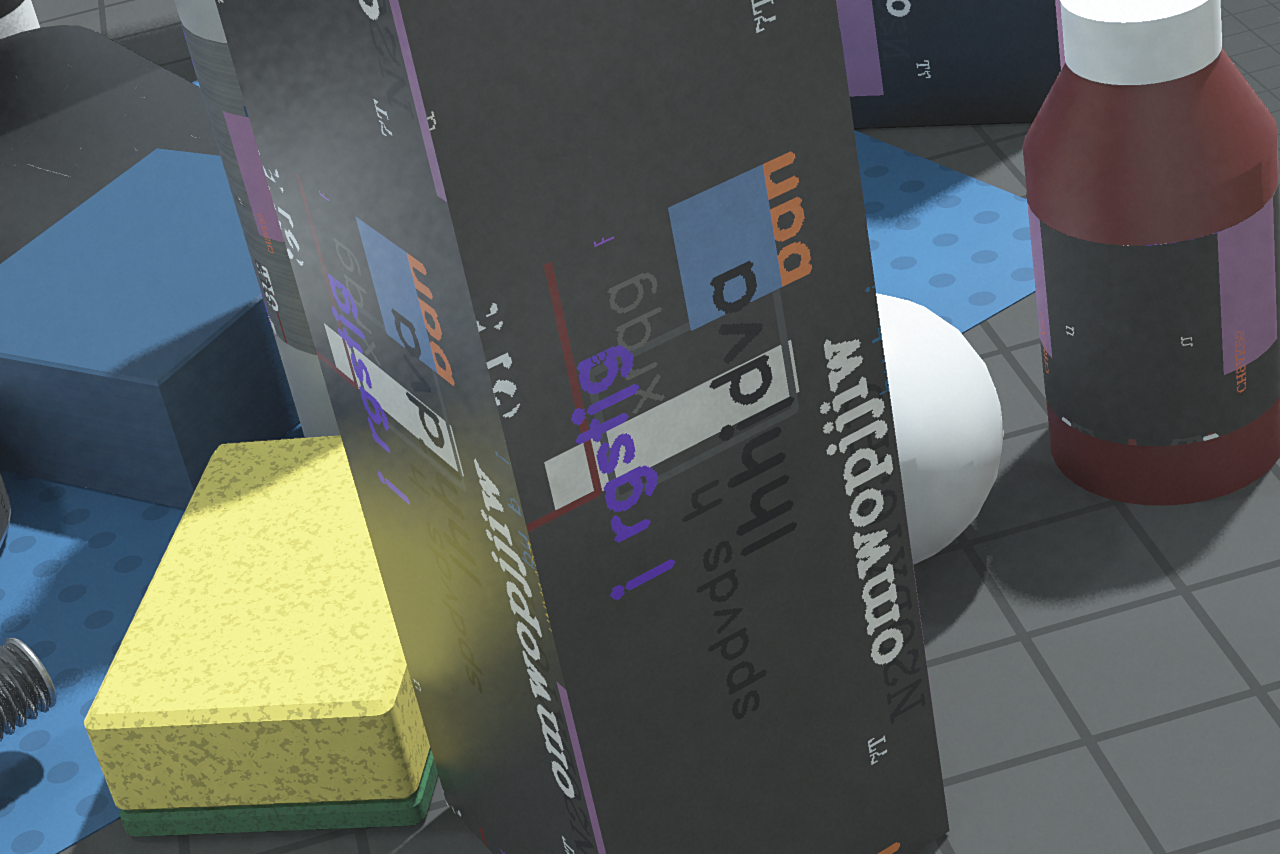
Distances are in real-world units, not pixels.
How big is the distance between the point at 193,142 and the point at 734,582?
38.0cm

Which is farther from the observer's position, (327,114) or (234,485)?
(234,485)

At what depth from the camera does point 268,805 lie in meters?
0.45

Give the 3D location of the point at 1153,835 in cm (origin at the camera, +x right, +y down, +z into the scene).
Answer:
(8.9, 7.1, 41.3)

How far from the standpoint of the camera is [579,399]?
339 millimetres

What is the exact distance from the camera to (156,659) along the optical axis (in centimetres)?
45.5

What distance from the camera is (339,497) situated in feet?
1.61

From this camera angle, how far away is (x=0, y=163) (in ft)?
2.34

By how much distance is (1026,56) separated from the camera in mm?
631

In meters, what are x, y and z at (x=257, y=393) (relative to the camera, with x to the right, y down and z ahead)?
(-0.090, -0.008, 0.562)

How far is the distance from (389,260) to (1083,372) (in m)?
0.19

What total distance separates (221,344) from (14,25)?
310 mm

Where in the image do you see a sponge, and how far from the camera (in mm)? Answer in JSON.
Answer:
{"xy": [264, 663], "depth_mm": 448}

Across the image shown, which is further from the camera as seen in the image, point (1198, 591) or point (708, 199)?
point (1198, 591)

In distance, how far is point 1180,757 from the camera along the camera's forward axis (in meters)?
0.43

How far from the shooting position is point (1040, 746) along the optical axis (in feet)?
1.44

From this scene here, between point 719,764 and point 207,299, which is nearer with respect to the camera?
point 719,764

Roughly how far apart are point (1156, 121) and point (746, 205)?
0.458 ft
